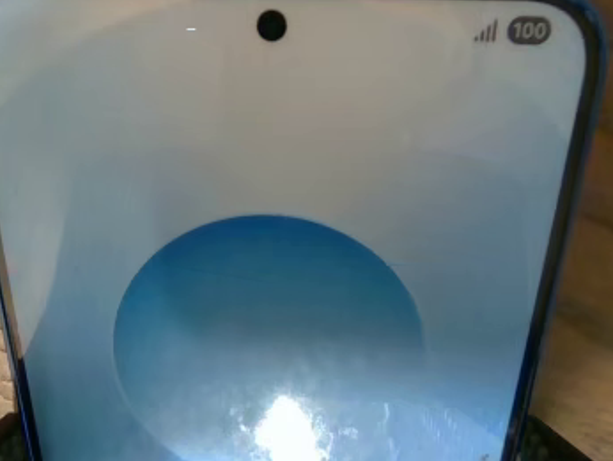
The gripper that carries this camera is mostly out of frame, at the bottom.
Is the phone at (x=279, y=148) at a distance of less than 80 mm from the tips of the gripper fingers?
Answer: Yes.
